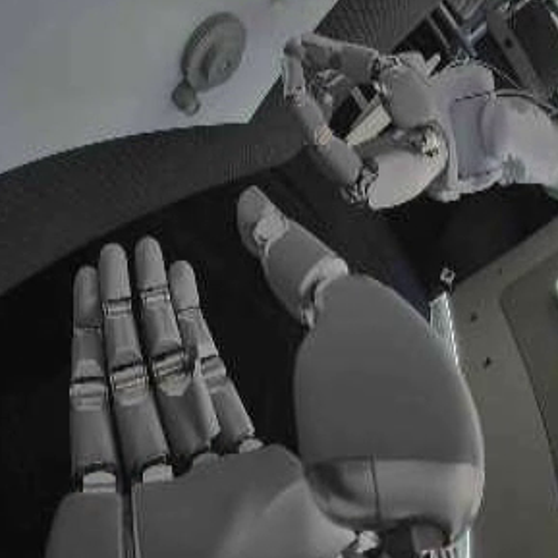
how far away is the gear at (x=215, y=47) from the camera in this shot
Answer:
16.6 centimeters
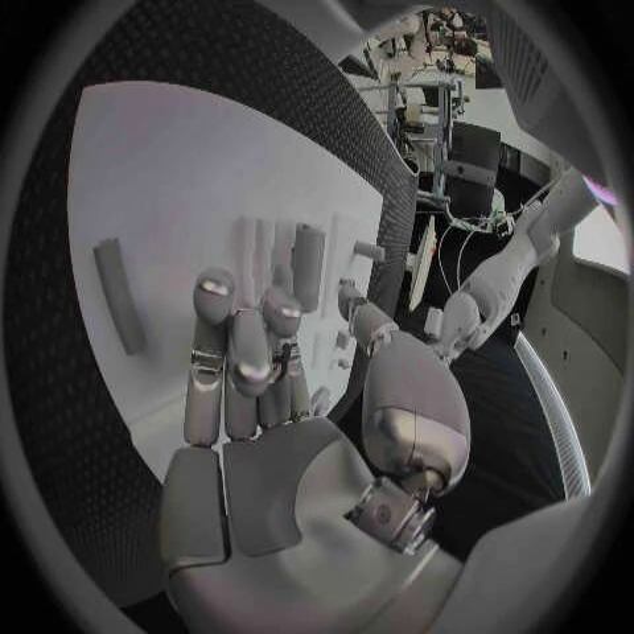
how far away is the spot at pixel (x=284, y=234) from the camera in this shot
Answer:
14.9 centimeters
